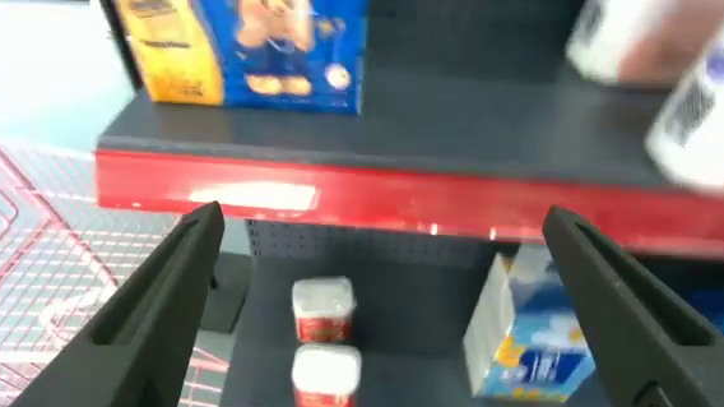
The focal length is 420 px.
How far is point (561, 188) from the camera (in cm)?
28.3
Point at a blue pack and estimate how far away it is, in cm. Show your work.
Position in the image: (288, 42)
Edges: (218, 56), (362, 56)
Span in the image = 362 - 218 = 144 px
Real span ≈ 10.1 cm
Depth = focal length × real span / span in the image = 420 × 10.1 / 144 = 29.5 cm
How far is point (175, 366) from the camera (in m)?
0.091
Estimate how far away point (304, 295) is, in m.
0.612
